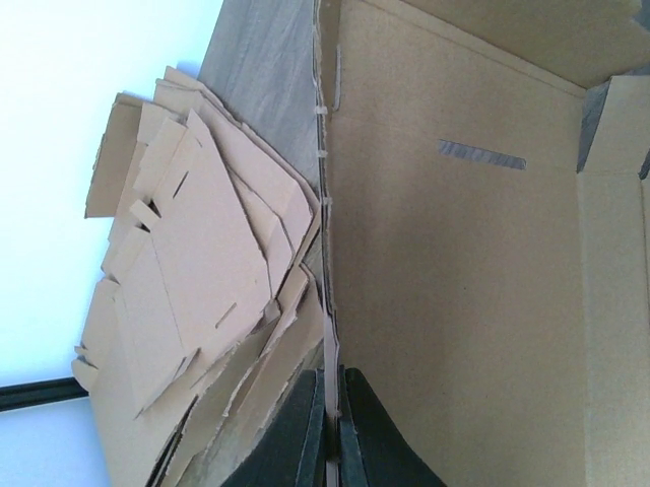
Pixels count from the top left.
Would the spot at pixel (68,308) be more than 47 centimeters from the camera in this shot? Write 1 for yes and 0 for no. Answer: 1
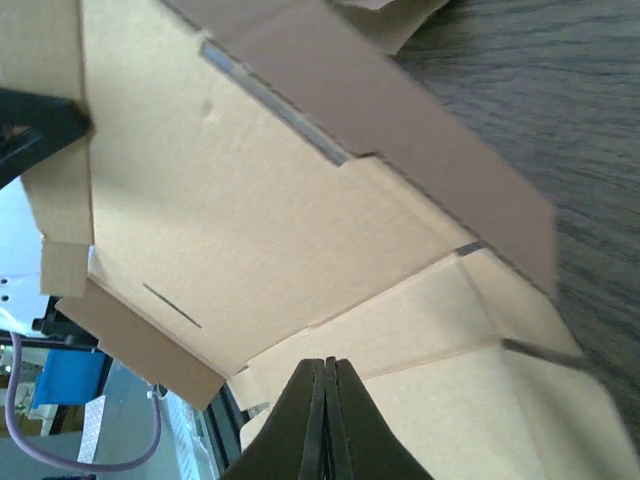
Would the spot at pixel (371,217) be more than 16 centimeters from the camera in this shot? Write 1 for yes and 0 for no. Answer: 0
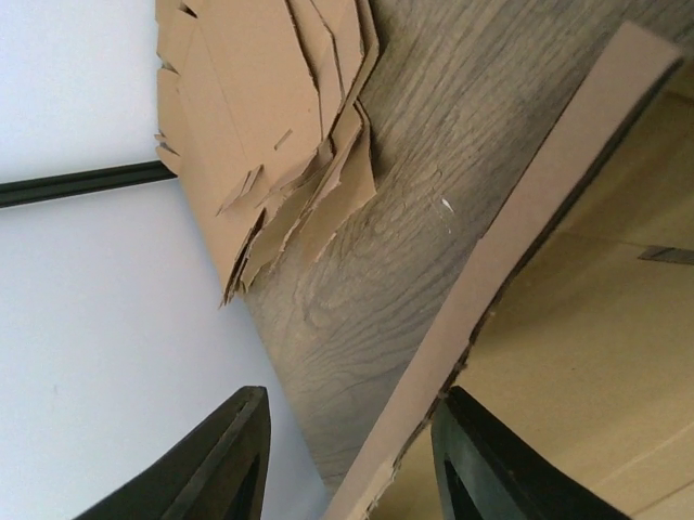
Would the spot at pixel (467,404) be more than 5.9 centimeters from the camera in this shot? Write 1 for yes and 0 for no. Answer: 1
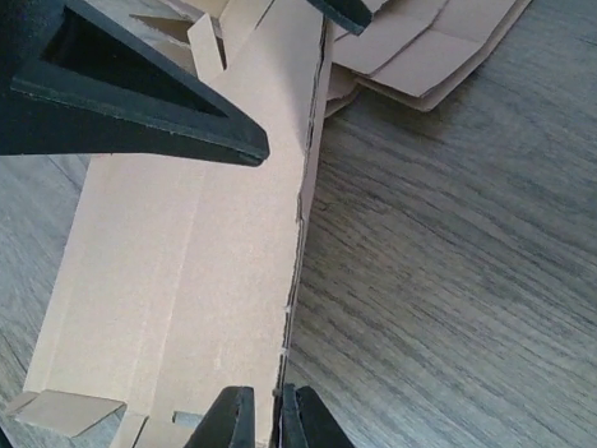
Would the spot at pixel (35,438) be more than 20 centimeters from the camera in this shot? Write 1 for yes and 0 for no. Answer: 1
